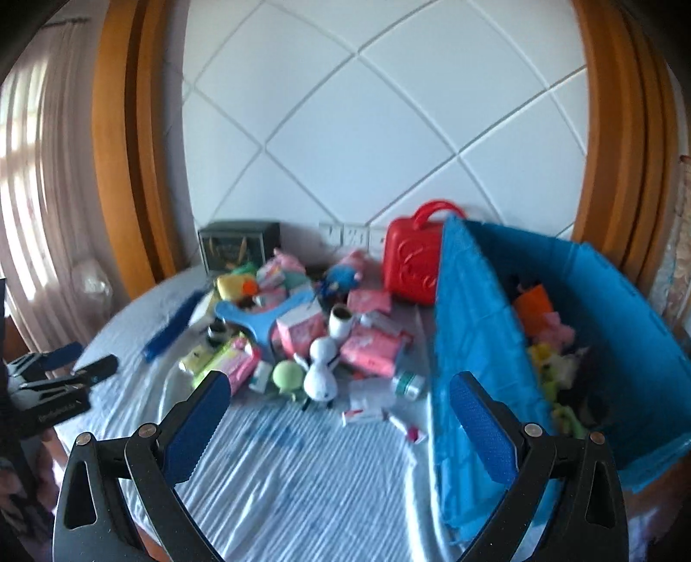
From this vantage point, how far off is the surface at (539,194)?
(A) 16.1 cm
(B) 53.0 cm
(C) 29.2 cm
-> (B)
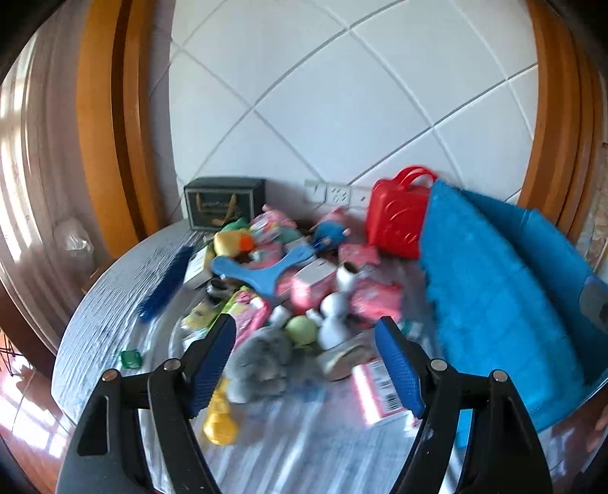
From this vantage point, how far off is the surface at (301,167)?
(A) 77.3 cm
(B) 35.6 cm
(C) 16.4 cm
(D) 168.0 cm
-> (A)
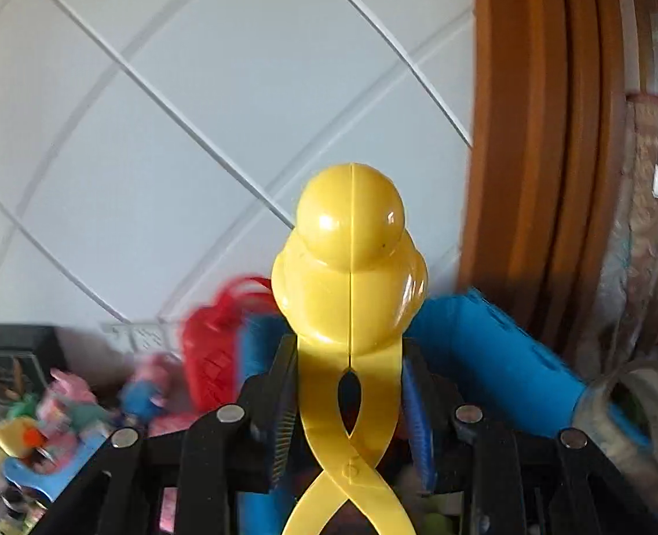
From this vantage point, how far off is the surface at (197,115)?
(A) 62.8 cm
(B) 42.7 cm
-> (A)
